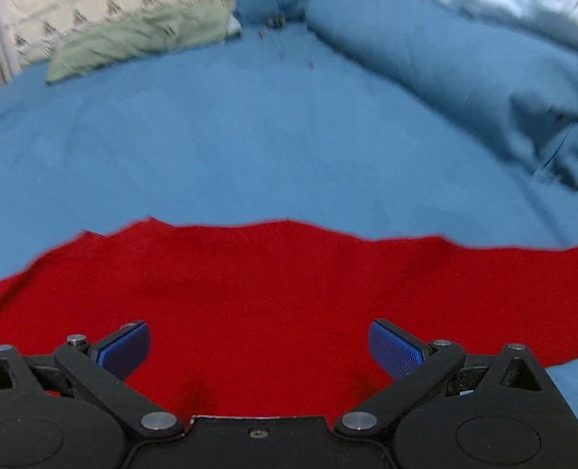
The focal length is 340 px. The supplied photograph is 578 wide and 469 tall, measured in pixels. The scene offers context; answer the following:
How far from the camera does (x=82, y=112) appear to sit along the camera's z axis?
0.548 m

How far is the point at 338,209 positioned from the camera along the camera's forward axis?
316 millimetres

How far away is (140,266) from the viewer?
25.8cm

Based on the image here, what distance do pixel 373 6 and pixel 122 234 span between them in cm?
68.2

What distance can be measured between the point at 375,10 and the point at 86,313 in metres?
0.733

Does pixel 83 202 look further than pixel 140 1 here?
No

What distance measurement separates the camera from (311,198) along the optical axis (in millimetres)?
328

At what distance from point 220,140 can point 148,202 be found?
14.1 centimetres

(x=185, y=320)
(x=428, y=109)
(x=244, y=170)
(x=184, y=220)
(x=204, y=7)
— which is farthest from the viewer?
(x=204, y=7)

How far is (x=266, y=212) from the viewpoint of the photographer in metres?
0.314

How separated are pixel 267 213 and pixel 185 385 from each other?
6.88 inches

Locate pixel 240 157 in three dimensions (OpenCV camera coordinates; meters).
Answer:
(-0.056, -0.090, 0.386)

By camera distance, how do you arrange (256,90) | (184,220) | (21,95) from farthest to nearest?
(21,95)
(256,90)
(184,220)

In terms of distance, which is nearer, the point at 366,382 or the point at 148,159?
the point at 366,382

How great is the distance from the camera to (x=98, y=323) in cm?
21.6

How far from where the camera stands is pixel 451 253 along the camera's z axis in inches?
10.72

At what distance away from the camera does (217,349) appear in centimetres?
20.6

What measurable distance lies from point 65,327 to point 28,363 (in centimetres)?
17.2

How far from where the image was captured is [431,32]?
17.63 inches

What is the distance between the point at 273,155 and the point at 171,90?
34.6 cm

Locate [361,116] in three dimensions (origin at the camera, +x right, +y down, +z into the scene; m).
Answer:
(0.107, -0.172, 0.463)

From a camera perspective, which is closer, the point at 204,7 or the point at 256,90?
the point at 256,90

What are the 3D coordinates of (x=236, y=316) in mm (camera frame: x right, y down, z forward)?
(-36, 57, 225)
